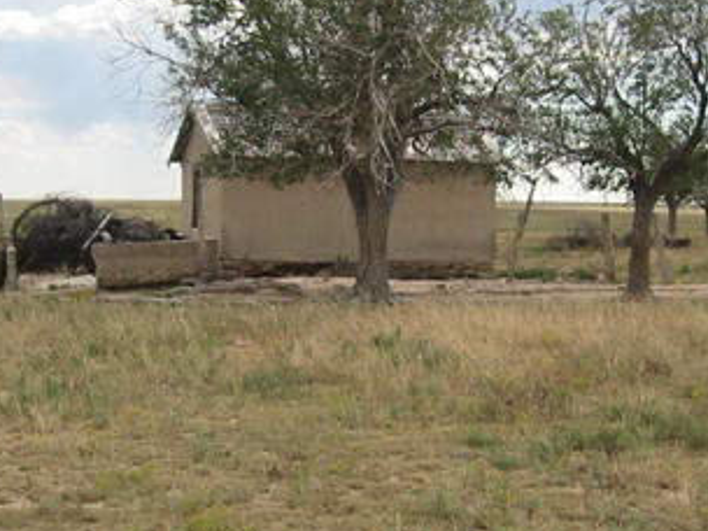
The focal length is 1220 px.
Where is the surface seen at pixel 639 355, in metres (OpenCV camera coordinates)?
(2.98, 0.93, 12.94)

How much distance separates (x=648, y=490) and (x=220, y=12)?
45.1 ft

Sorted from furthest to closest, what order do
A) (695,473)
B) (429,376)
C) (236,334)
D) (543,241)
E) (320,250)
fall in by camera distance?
(543,241) > (320,250) > (236,334) > (429,376) > (695,473)

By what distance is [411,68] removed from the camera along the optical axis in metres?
18.9

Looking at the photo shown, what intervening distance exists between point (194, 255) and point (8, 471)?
51.7 feet

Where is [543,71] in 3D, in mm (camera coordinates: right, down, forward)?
(3139, -3223, 20190)

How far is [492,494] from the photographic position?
800cm

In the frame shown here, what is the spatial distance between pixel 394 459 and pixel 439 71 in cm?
1034

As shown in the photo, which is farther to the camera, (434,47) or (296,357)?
(434,47)

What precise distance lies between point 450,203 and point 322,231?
9.76ft

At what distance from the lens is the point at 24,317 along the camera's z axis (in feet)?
53.6

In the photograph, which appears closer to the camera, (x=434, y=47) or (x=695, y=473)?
(x=695, y=473)

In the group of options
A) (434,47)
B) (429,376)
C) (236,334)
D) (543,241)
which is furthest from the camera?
(543,241)

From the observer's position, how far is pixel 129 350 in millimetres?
13476

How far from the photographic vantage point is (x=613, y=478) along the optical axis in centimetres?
845

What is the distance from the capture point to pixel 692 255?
4039cm

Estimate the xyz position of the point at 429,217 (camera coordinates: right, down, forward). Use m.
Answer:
(1.68, -1.07, 27.15)

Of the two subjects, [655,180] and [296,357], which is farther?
[655,180]

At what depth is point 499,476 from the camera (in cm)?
856

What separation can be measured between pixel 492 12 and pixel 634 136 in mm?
3653

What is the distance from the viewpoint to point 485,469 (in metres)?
8.75

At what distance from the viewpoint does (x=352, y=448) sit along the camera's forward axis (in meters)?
9.32

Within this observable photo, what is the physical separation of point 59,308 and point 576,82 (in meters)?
9.37
